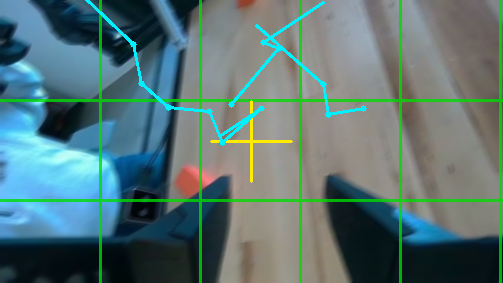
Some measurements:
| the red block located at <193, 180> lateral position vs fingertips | 0.09 m to the left. |
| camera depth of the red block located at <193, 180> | 0.31 m. |
